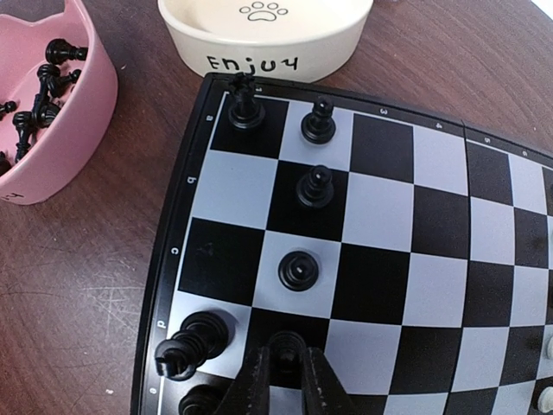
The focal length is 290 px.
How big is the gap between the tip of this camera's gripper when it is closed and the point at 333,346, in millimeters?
25

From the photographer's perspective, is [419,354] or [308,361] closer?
[308,361]

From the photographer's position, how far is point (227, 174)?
0.412 ft

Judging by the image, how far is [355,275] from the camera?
115 millimetres

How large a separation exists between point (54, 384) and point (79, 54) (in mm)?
207

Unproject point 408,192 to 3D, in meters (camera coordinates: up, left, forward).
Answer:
(0.006, -0.058, 0.125)

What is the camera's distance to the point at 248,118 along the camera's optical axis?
0.12 meters

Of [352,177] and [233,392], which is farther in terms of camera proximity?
[352,177]

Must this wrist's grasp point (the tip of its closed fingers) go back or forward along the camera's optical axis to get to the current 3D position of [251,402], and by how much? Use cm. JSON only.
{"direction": "back", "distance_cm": 3.0}

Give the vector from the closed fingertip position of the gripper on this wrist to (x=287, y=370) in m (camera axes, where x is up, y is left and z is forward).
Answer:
(-0.008, -0.001, 0.008)

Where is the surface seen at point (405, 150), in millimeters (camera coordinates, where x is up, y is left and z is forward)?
(26, -60, 130)

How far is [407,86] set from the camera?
6.29 inches

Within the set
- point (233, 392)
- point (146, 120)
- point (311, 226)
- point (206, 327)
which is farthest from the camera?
point (146, 120)

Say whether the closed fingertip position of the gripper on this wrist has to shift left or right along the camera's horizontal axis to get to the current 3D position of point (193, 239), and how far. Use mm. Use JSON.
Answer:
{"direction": "left", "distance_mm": 38}

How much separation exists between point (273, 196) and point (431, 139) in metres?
0.09

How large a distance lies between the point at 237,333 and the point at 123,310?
63mm

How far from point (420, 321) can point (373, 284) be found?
2.8 centimetres

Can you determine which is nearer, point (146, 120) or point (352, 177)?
point (352, 177)

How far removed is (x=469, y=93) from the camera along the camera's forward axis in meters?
0.16

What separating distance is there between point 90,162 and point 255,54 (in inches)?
4.35

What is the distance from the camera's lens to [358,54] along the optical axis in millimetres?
165

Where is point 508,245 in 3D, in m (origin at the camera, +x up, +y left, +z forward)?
(-0.021, -0.117, 0.118)

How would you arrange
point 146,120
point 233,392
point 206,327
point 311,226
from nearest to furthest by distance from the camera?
point 233,392
point 206,327
point 311,226
point 146,120

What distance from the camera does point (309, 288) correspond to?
110mm

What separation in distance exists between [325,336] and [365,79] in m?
0.14

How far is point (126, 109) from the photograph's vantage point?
15.3 centimetres

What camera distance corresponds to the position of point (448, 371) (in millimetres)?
103
